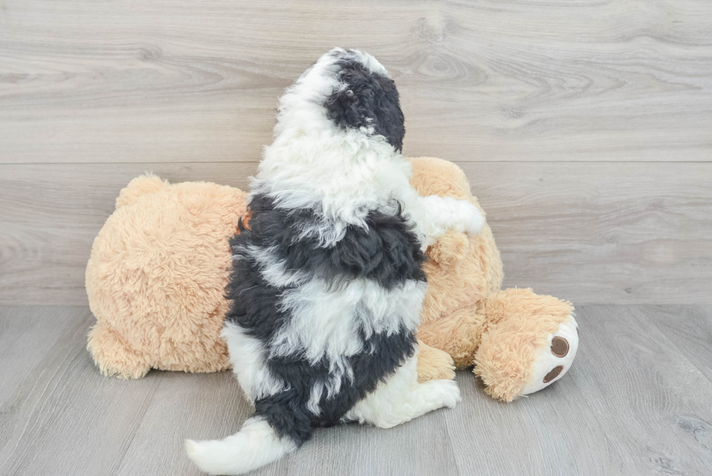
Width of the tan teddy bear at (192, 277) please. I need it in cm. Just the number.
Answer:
30.9
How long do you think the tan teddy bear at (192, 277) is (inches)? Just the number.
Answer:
21.3
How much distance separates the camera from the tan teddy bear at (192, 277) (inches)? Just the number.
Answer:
30.4
